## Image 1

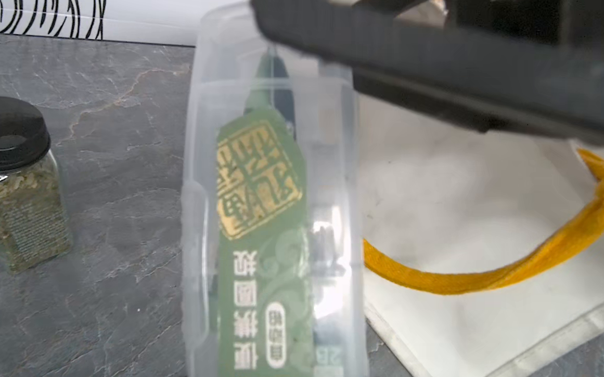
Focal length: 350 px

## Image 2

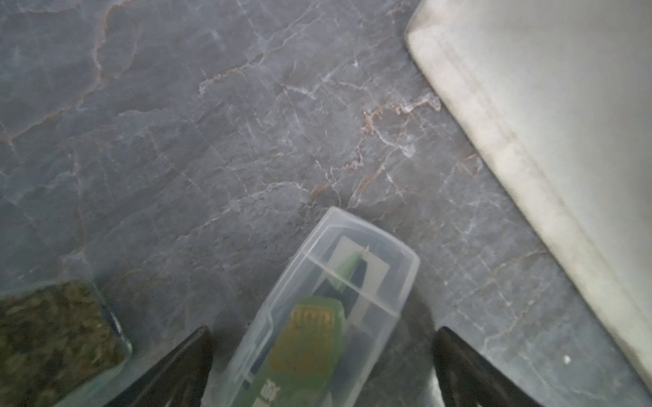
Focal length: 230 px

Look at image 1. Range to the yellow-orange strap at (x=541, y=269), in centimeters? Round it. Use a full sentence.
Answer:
The distance between the lens and the yellow-orange strap at (x=541, y=269) is 20 cm.
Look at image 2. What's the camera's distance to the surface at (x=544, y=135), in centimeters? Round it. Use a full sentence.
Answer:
Looking through the camera, the surface at (x=544, y=135) is about 9 cm away.
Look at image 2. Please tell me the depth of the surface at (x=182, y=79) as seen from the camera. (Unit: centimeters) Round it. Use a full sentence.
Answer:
The distance between the lens and the surface at (x=182, y=79) is 11 cm.
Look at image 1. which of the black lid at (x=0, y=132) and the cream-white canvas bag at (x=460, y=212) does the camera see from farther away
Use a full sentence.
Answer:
Between the black lid at (x=0, y=132) and the cream-white canvas bag at (x=460, y=212), the one lying at greater depth is the cream-white canvas bag.
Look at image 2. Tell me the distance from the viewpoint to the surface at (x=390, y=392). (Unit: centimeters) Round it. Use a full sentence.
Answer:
The range from the camera to the surface at (x=390, y=392) is 9 cm.
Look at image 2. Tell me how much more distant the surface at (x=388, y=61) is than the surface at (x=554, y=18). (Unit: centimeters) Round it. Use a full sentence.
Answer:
Relative to the surface at (x=554, y=18), the surface at (x=388, y=61) is further back by 4 cm.
